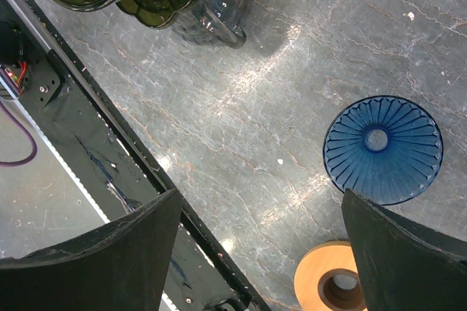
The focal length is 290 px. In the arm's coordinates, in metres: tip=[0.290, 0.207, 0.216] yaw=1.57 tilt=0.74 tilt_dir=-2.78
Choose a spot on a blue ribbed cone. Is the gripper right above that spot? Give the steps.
Blue ribbed cone: at (384, 139)
Going straight down, the gripper lands at: (316, 143)
Error right in the image ≈ 0.074 m
Error up in the image ≈ 0.008 m
Image right, in the arm's axes = (cos(yaw), sin(yaw)) = (cos(1.57), sin(1.57)) = (0.001, 1.000)
Image up, in the arm's axes = (-sin(yaw), cos(yaw)) = (-1.000, 0.001)
Move = error right * image right + error up * image up = 0.074 * (0.001, 1.000) + 0.008 * (-1.000, 0.001) = (-0.008, 0.074) m
Target = tip + move = (0.290, 0.207) + (-0.008, 0.074) = (0.282, 0.281) m
Distance to move = sqrt((-0.008)^2 + 0.074^2) = 0.074 m
Lined up (within 0.02 m)? 0.074 >= 0.02, so no
